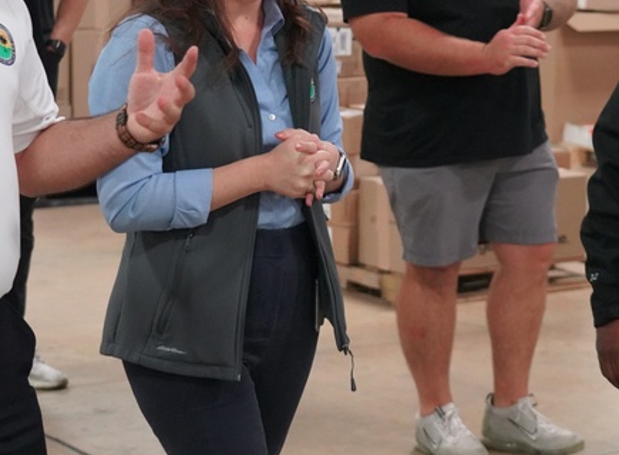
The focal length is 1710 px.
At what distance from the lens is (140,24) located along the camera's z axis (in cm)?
281

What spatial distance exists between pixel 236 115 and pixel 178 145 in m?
0.11

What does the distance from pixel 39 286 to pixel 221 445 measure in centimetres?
429

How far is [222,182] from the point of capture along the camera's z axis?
2695 millimetres

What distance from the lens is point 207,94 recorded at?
2.79 m

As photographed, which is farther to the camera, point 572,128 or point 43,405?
point 572,128

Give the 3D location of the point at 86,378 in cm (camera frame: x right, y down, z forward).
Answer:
(-72, 49, 559)

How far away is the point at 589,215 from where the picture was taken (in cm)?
289

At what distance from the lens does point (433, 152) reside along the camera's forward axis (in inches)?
177

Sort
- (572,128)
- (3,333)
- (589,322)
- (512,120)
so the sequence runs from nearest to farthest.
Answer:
(3,333) → (512,120) → (589,322) → (572,128)

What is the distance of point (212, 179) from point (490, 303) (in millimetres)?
2150

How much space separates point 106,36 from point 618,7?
5.20m

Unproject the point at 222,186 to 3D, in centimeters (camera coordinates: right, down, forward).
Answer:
(-14, -6, 269)

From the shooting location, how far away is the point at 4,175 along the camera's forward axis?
238cm

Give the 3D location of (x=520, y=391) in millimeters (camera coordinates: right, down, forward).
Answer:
(584, 456, 4740)

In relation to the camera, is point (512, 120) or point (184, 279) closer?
point (184, 279)

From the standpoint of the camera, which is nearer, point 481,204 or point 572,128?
point 481,204

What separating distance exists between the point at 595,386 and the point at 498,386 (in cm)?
83

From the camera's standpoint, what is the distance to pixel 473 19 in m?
4.47

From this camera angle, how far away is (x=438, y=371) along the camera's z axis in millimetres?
4672

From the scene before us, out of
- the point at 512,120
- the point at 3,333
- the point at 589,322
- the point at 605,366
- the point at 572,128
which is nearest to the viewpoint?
the point at 3,333

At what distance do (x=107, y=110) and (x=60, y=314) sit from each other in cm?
377

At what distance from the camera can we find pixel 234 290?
2733 millimetres
